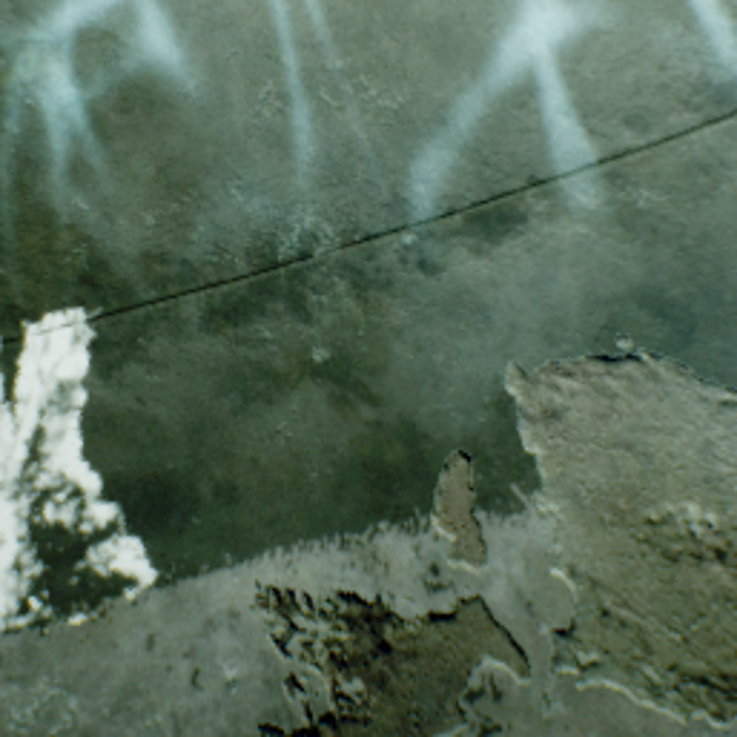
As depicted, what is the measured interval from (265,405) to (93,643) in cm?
96

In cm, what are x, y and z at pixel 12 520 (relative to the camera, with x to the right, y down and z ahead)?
(-120, 49, 308)

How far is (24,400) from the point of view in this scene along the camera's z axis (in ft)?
10.1

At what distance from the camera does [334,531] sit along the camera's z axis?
10.2ft

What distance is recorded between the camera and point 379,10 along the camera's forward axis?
2656 millimetres

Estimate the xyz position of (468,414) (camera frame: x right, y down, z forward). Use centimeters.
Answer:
(31, 12, 302)

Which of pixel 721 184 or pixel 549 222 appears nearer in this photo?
pixel 721 184

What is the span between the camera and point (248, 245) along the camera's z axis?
301 centimetres

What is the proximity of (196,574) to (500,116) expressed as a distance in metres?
1.78

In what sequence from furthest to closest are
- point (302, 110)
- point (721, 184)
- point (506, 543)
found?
point (506, 543) → point (302, 110) → point (721, 184)

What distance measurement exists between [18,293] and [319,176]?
1094 millimetres

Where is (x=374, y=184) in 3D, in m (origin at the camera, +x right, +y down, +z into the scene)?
(0.01, -0.60, 2.91)

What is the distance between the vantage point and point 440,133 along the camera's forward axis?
2.82 m

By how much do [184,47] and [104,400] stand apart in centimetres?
121

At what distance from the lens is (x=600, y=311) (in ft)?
9.36

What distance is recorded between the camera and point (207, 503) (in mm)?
3119

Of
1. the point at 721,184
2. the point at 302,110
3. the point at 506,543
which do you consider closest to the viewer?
the point at 721,184

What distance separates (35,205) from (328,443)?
4.09ft

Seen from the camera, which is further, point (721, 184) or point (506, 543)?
point (506, 543)

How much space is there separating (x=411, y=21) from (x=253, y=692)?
219cm

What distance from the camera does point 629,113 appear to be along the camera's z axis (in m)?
2.68

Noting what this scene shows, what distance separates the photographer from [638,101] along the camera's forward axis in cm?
266

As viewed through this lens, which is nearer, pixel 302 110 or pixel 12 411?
pixel 302 110
